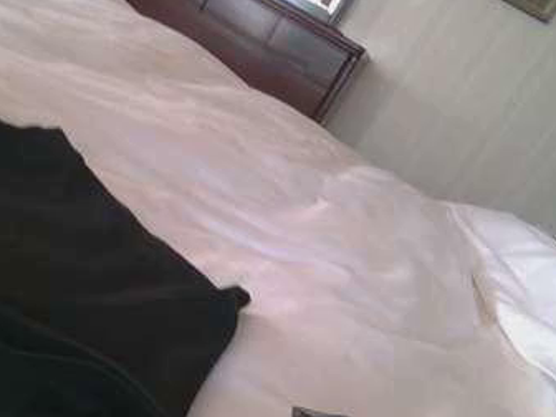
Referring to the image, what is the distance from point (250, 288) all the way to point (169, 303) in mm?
93

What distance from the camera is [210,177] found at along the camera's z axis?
1.981 feet

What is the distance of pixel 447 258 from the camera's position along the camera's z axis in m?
0.86

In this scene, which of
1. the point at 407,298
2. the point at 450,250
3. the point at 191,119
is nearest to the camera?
the point at 407,298

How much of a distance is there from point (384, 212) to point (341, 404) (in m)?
0.55

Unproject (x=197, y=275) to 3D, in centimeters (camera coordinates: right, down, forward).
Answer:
(-4.7, 3.9, 37.6)

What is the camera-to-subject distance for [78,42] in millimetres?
787

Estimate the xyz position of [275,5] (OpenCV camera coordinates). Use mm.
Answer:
(-22, -870, 2946)

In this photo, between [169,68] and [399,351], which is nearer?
[399,351]

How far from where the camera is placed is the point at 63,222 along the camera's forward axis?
0.34m

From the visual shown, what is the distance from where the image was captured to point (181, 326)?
30.2 centimetres

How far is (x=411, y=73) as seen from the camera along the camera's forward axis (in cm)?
332.7

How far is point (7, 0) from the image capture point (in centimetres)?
76.6

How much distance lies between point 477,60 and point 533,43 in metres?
0.24

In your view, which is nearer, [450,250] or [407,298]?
[407,298]

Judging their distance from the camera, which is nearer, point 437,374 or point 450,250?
point 437,374

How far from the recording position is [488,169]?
3.33 m

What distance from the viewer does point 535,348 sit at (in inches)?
25.60

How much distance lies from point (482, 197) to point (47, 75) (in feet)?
9.87

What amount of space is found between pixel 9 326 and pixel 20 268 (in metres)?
0.05

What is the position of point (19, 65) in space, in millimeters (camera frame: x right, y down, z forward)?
(-226, -126, 557)

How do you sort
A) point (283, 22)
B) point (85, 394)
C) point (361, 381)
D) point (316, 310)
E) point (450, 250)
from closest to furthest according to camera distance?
point (85, 394), point (361, 381), point (316, 310), point (450, 250), point (283, 22)

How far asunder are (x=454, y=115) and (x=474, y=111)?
8.8 centimetres
